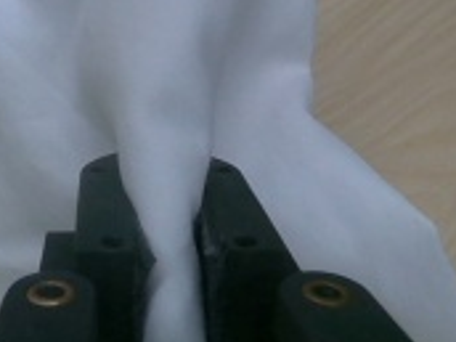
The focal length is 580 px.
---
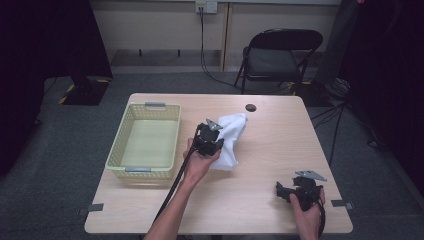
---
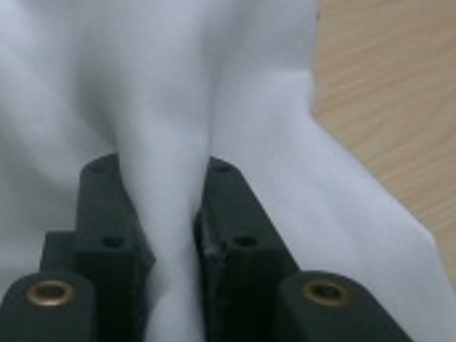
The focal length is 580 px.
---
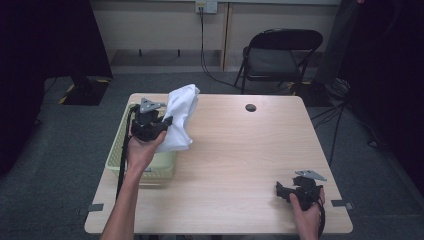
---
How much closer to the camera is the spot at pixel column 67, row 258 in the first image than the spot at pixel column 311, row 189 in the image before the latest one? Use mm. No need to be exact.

65 mm

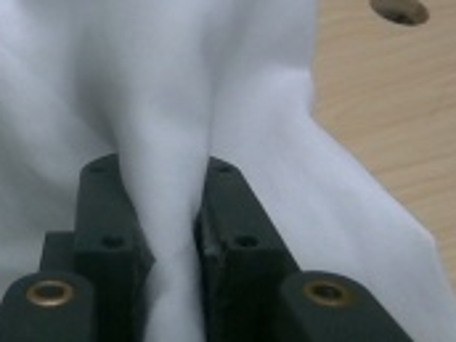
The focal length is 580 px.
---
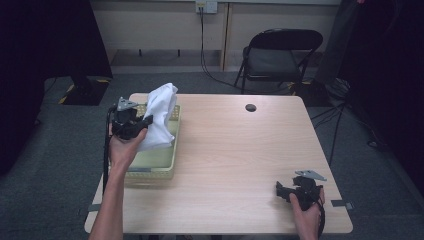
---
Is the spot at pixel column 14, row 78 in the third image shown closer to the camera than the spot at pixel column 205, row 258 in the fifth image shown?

nope

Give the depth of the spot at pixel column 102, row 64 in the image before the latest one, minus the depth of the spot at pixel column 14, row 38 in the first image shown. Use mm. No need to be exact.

-27 mm

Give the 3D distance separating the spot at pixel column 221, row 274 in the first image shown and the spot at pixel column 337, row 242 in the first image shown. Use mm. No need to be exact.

73 mm

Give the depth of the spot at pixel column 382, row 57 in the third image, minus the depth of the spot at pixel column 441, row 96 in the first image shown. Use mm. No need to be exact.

219 mm

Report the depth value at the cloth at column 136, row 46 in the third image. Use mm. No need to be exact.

94 mm

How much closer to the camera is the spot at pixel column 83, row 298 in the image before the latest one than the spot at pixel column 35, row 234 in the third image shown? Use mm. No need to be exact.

59 mm

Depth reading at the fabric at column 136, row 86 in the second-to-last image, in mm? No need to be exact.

93 mm

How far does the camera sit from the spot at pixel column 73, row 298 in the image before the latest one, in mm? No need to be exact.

67 mm

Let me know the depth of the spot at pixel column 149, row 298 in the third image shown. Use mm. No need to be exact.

84 mm

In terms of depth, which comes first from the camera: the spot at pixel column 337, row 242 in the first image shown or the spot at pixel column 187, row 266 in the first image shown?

the spot at pixel column 187, row 266 in the first image shown

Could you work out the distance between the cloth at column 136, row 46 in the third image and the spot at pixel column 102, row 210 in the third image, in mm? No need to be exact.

28 mm

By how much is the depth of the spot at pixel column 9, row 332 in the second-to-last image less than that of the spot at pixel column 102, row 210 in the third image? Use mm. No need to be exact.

26 mm

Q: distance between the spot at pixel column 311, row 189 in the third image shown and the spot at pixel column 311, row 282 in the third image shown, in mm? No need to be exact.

70 mm

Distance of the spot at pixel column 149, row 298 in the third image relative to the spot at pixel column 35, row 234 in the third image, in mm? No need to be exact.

54 mm

